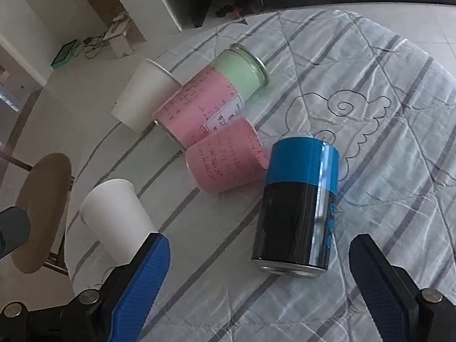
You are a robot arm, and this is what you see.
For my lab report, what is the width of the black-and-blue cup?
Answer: 5.9 cm
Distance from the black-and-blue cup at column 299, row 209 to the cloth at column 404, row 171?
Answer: 12.6 cm
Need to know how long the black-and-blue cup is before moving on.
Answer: 11.3 cm
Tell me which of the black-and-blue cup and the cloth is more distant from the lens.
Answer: the cloth
